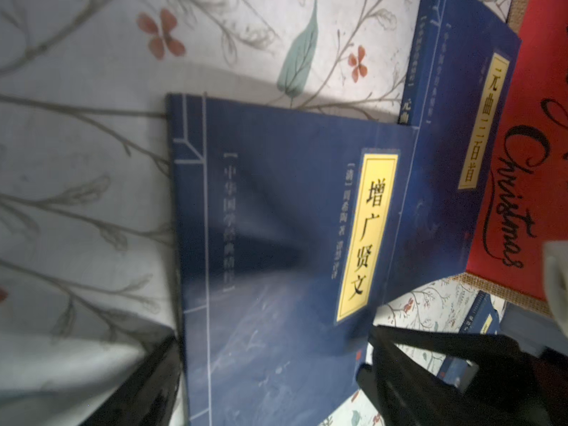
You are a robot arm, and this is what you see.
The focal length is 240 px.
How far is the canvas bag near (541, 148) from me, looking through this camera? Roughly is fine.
That's 19 centimetres.
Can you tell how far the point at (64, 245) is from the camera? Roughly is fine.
Approximately 7 centimetres.
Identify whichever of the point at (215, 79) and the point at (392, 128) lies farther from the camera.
The point at (392, 128) is the more distant one.
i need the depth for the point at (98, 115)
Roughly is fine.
The camera is 6 centimetres from the point at (98, 115).
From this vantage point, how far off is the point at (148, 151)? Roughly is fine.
It's 7 centimetres away.
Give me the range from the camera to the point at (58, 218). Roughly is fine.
Approximately 6 centimetres.
